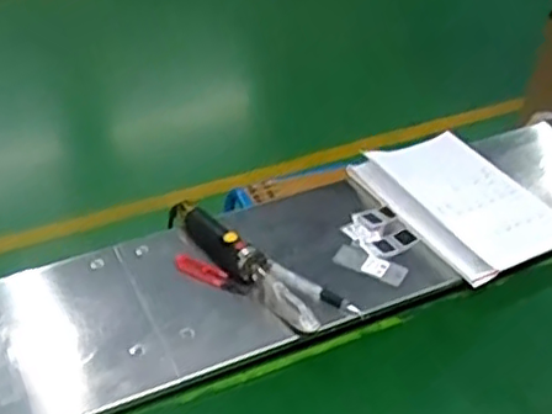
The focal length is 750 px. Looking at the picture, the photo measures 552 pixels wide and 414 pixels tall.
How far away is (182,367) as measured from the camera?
0.808 metres

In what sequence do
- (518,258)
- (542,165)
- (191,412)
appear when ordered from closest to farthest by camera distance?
(191,412), (518,258), (542,165)

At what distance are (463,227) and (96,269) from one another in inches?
18.90

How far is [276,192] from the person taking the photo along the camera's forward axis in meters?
1.462

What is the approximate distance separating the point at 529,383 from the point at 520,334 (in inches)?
2.27

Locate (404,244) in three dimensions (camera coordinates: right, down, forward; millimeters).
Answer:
(168, 49, 989)

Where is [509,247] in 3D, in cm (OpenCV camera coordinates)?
(30.4, 5.2, 99.3)

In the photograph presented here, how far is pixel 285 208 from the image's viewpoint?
1020 millimetres

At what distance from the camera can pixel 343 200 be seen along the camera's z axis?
105.3 cm

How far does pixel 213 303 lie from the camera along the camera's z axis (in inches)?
34.39

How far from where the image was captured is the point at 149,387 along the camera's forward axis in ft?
2.591

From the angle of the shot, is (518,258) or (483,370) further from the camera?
(518,258)

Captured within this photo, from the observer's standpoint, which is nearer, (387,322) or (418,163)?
(387,322)

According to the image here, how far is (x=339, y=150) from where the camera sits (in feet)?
7.060

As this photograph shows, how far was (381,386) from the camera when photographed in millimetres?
817

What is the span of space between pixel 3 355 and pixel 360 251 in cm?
44.1

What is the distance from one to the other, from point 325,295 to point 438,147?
13.74 inches

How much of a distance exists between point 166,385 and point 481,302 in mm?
387

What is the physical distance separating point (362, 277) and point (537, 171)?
379 millimetres

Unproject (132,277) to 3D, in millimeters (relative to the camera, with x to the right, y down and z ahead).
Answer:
(-173, 85, 897)

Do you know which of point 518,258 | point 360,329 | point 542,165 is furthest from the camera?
point 542,165

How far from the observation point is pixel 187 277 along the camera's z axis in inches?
35.53
